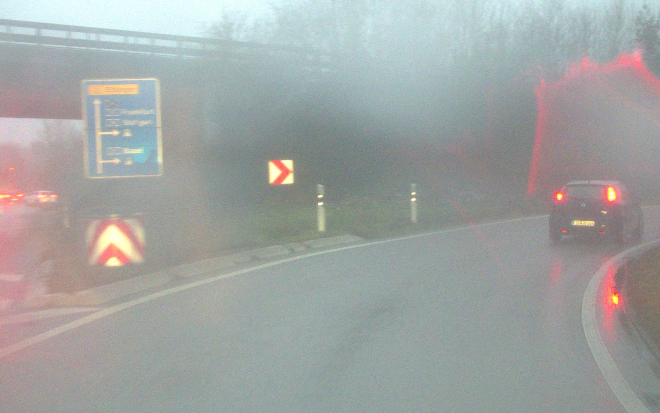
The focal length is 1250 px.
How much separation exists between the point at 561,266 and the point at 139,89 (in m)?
18.9

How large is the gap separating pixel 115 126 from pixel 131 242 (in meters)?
23.8

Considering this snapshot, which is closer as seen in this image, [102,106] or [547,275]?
[547,275]

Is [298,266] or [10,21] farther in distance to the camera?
[10,21]

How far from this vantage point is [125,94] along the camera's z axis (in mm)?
41279

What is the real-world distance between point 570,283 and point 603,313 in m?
12.2

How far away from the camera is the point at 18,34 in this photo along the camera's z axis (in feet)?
133

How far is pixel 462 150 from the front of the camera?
51.0 meters

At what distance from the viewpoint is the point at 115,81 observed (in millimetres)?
41219

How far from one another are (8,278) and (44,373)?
56.7 inches

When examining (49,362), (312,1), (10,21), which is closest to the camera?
(49,362)

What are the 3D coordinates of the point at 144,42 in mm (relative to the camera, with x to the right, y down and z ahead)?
(-6128, -5365, 41170)

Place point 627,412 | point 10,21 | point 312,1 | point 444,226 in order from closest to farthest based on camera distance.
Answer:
1. point 627,412
2. point 312,1
3. point 444,226
4. point 10,21

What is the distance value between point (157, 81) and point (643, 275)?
24.8 m

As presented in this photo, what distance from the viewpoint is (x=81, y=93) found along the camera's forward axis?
134 feet

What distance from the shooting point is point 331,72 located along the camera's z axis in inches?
1030

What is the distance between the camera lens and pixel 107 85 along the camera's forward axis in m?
41.2

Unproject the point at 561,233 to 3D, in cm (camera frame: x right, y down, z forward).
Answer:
(505, 59, 2727)

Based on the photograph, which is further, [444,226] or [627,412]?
[444,226]

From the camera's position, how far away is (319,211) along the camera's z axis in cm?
2621

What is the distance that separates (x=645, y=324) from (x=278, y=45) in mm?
14008

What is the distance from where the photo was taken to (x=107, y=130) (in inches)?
1623

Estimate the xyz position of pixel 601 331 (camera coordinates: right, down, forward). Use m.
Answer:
(2.88, 1.32, 13.31)
